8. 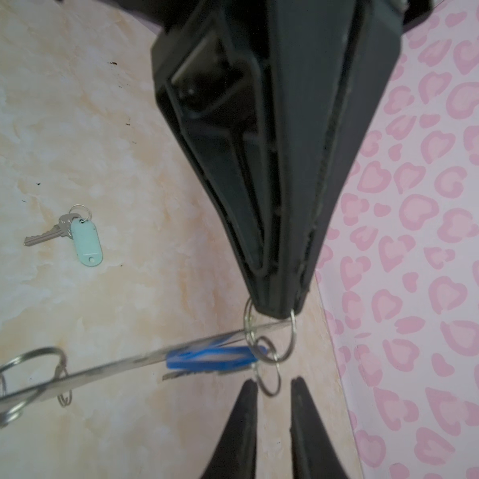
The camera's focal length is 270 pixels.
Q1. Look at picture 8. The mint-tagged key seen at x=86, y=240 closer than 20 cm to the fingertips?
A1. Nope.

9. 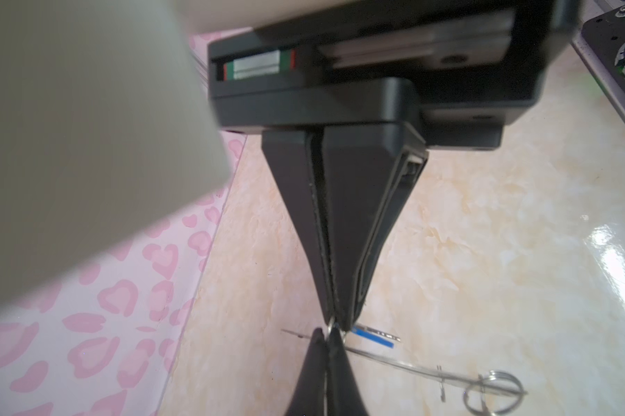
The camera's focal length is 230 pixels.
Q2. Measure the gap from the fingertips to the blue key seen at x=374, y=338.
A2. 23.2 cm.

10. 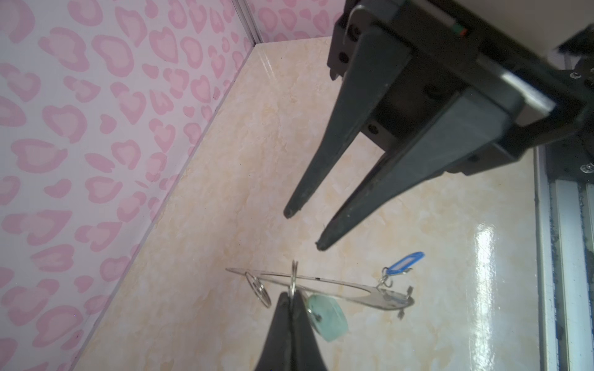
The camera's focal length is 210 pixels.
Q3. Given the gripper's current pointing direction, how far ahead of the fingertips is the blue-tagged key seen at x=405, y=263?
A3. 17.4 cm.

